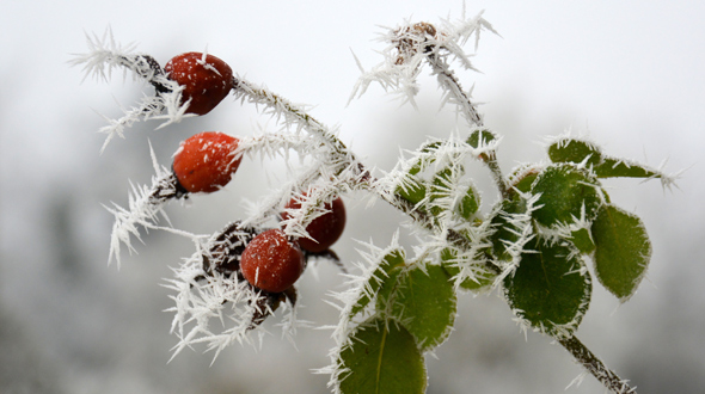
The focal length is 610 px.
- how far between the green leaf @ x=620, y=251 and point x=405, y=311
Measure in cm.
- It's about 4.3 cm.
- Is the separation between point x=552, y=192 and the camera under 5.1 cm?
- no
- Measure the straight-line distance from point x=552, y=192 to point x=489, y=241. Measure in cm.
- It comes to 1.3 cm.
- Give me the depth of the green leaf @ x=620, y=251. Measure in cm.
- I'd estimate 11.8 cm.
